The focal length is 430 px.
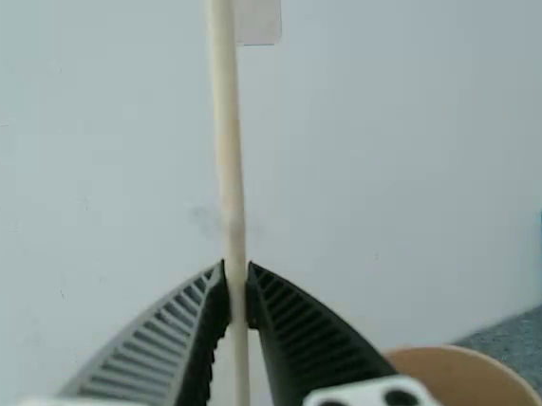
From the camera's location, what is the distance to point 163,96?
306 mm

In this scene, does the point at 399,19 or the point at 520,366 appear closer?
the point at 399,19

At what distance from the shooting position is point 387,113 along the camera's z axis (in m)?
0.372

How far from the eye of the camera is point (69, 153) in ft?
0.964

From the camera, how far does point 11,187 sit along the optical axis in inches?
11.30

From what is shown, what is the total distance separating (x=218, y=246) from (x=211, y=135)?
0.090 metres

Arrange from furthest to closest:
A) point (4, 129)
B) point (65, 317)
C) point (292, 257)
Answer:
1. point (292, 257)
2. point (65, 317)
3. point (4, 129)

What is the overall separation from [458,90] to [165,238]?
29.0 cm

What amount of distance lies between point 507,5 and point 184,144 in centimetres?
31.6

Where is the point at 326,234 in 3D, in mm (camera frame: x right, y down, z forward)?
(49, 28, 383)

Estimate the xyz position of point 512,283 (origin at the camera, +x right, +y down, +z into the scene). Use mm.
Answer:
(268, 89, 479)

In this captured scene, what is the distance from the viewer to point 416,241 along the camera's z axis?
0.419 m

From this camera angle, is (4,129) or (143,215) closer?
(4,129)

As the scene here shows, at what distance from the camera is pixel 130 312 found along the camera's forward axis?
1.111 ft

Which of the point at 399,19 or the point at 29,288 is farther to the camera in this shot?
the point at 399,19

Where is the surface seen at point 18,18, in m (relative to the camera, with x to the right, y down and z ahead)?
(-0.156, -0.114, 0.265)

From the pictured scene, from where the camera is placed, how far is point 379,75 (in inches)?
14.18

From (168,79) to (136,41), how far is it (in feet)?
0.104

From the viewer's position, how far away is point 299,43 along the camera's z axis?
13.02 inches

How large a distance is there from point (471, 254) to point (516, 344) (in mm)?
105

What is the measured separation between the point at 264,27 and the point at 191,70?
65 mm

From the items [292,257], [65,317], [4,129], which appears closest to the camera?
[4,129]

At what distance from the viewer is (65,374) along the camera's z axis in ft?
1.095
